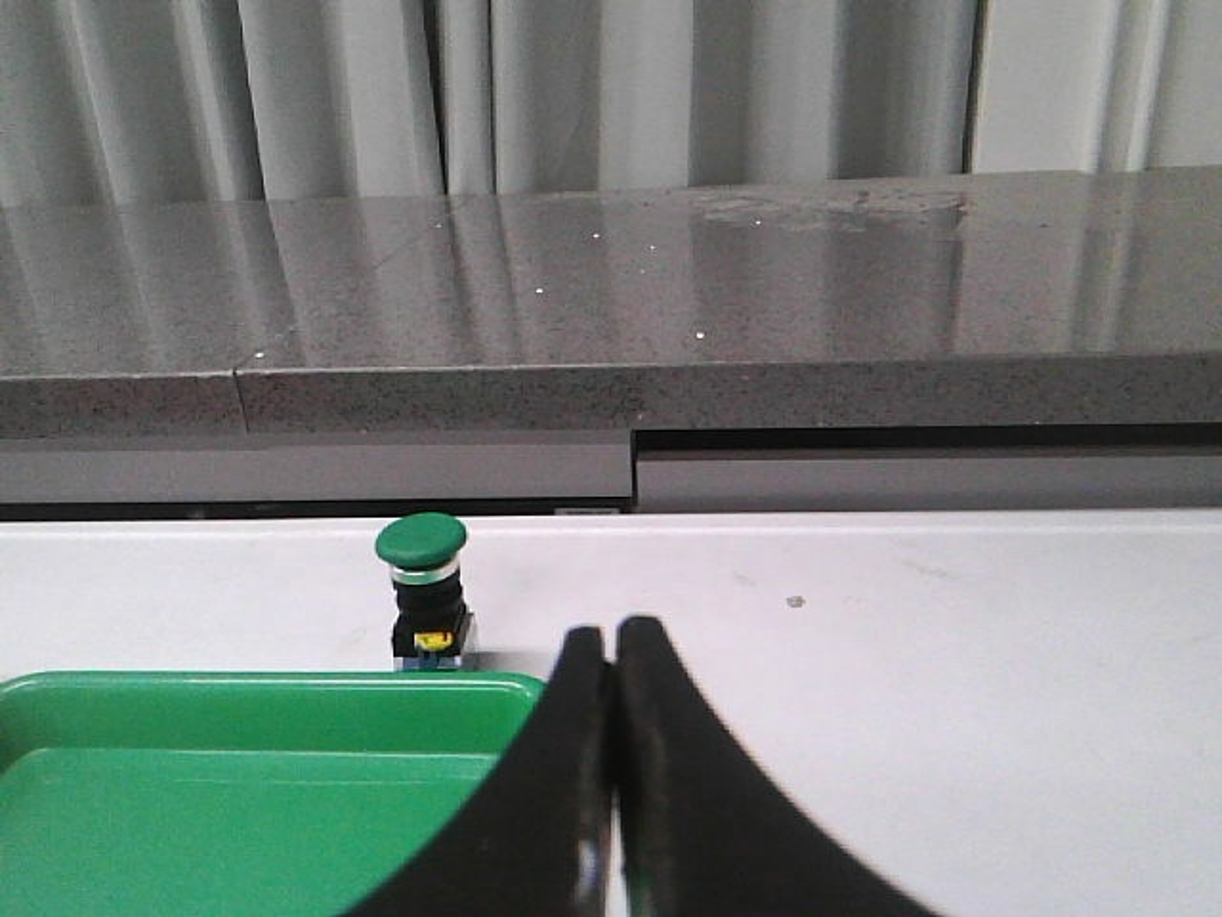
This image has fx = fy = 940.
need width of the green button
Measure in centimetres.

3.7 cm

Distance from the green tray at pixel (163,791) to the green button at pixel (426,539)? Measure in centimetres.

14.0 cm

